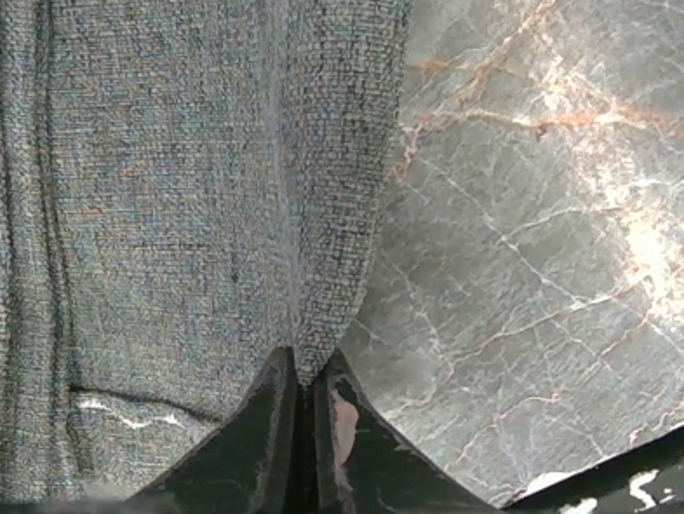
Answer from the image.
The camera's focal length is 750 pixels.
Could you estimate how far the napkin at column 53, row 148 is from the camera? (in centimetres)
16
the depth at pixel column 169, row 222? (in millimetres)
169
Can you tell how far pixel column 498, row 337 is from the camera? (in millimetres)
180
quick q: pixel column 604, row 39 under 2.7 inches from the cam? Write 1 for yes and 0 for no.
0
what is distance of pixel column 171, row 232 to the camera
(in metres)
0.17
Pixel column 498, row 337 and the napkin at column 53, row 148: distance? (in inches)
4
